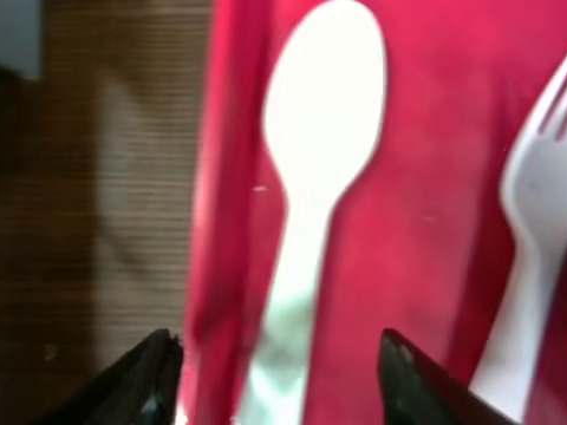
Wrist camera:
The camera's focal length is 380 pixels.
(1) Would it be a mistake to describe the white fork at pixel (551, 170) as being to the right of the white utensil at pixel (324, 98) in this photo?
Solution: no
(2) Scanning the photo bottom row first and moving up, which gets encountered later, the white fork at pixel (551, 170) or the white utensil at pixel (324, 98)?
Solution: the white utensil
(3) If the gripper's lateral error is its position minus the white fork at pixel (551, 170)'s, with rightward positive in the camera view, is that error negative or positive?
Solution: negative
